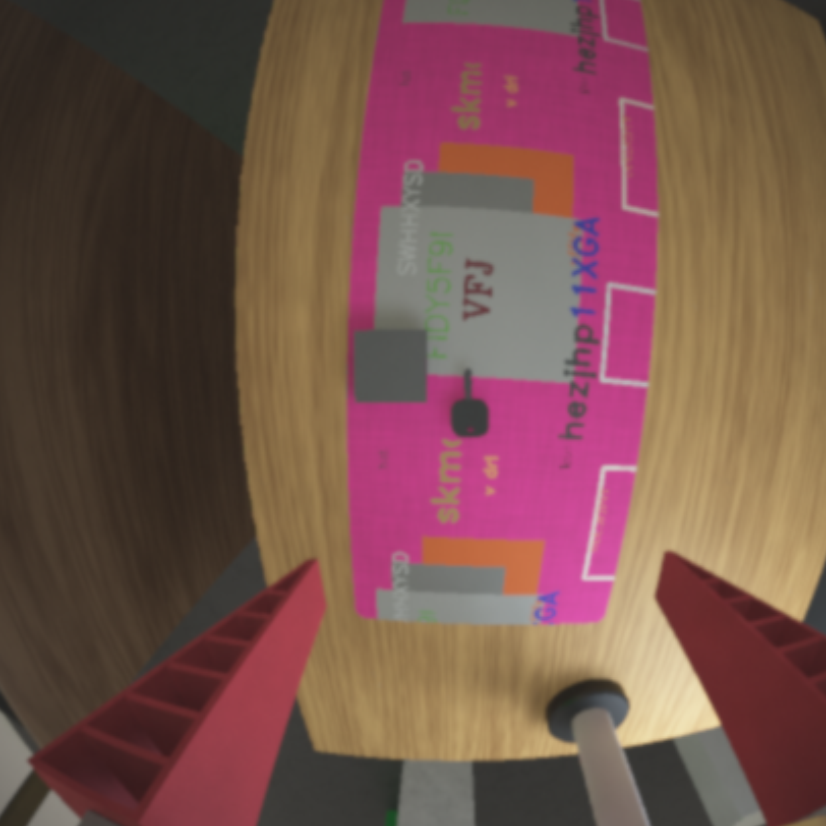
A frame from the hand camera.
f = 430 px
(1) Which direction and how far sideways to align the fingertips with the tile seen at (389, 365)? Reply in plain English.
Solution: The lateral shift required before the jaws line up with the tile seen at (389, 365) is 5.7 cm left.
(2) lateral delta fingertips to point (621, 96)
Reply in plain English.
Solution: Seen from the wrist camera, point (621, 96) is offset from the fingertips by 11.8 cm right.
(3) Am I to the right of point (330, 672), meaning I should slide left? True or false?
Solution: true
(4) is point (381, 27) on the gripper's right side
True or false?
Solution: false
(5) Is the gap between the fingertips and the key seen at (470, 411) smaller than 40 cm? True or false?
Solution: true
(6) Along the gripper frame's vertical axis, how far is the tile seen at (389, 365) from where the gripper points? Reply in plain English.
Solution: To line the gripper up with the tile seen at (389, 365) in its own frame, it must move 4.5 cm up.
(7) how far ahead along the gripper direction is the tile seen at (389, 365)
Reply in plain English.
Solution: For the fingertips to be even with the tile seen at (389, 365), the arm must advance 19.6 cm.
